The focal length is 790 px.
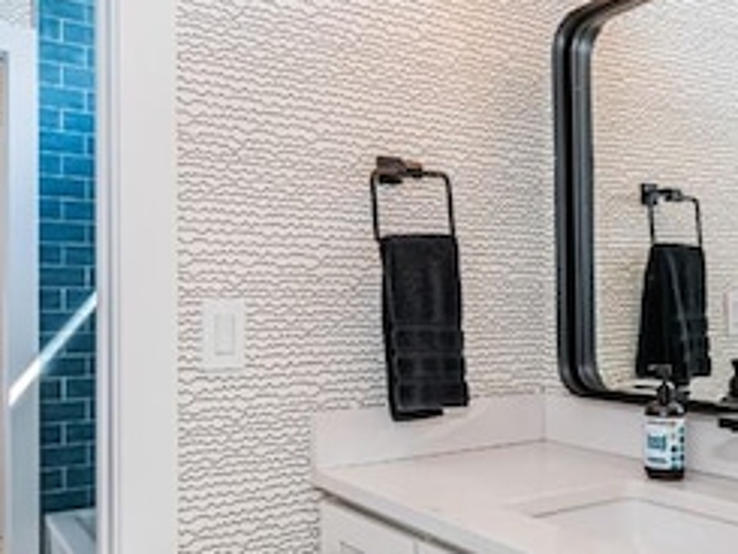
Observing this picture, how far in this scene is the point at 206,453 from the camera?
138 centimetres

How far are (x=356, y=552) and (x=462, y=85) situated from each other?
3.17 ft

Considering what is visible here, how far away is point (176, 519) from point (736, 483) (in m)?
0.96

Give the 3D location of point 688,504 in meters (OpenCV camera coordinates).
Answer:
(0.51, 0.37, 1.23)

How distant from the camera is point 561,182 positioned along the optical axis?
1.71 m

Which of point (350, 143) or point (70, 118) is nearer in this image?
point (350, 143)

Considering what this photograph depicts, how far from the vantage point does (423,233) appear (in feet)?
5.29

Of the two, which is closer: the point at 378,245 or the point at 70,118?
the point at 378,245

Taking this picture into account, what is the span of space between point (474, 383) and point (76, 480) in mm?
1760

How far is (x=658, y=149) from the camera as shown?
157 centimetres

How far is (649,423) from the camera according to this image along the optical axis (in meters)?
1.36

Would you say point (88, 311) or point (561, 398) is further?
point (88, 311)

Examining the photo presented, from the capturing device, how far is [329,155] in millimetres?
1521

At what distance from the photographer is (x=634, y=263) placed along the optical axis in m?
1.61

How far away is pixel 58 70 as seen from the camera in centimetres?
289

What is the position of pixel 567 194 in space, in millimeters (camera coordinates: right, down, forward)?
(436, -178, 1696)

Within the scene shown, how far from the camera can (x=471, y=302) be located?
65.9 inches

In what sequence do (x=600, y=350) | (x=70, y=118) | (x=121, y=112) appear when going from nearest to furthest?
(x=121, y=112) < (x=600, y=350) < (x=70, y=118)

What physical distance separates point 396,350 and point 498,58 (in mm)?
701

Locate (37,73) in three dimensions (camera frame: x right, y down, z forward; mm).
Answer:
(-1142, -703, 2847)

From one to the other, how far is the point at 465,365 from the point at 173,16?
2.76 feet

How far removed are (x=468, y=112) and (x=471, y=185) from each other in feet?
0.50

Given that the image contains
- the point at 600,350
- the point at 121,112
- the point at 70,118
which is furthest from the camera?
the point at 70,118
